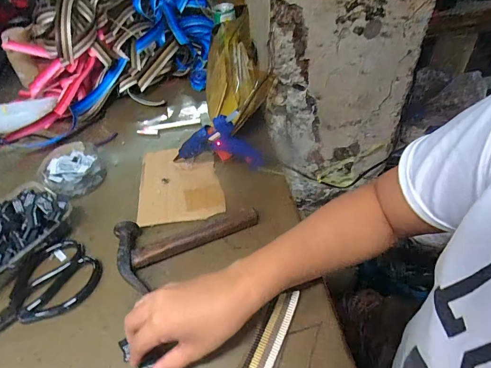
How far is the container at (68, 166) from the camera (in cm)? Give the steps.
Edge pixels: (37, 171), (106, 171)
True span ≈ 11.4 cm
Span in pixels = 106 − 37 = 69 px
Focal length ≈ 330 px
Depth = focal length × true span / span in pixels = 330 × 11.4 / 69 = 54.5 cm
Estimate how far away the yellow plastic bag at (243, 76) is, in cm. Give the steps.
Edge pixels: (246, 8), (236, 130)
True span ≈ 23.0 cm
Span in pixels = √((246 − 236)² + (130 − 8)²) = 122 px
Depth = focal length × true span / span in pixels = 330 × 23.0 / 122 = 62.2 cm
